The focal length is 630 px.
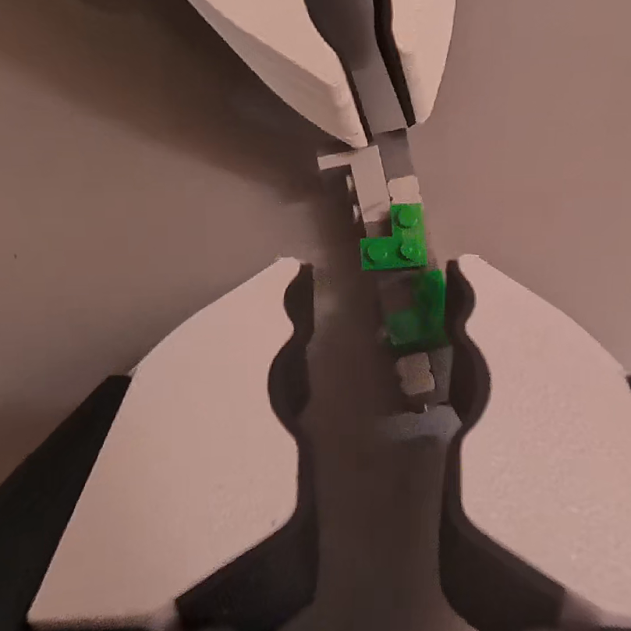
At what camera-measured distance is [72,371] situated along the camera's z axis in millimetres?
181

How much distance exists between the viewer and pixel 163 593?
0.219 ft

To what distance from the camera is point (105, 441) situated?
0.282ft

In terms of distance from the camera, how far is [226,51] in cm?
20.1

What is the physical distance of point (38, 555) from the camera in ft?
0.24

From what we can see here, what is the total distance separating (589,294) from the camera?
0.17 meters

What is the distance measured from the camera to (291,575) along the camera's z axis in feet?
0.24
